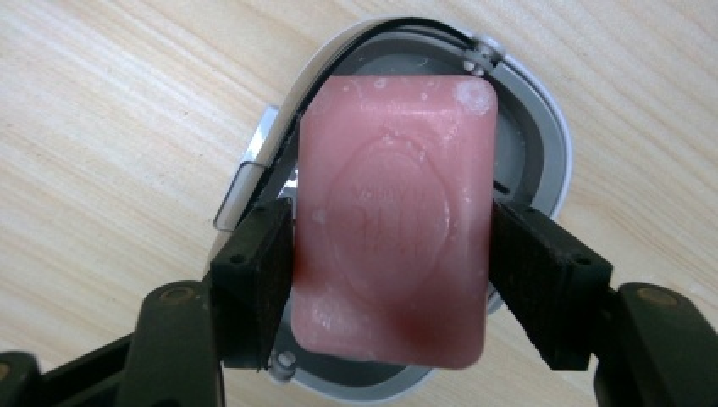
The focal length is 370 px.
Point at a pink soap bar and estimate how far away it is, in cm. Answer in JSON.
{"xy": [373, 306], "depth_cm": 8.8}
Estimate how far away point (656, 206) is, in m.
0.163
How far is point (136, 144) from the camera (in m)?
0.158
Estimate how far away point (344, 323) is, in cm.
8.9
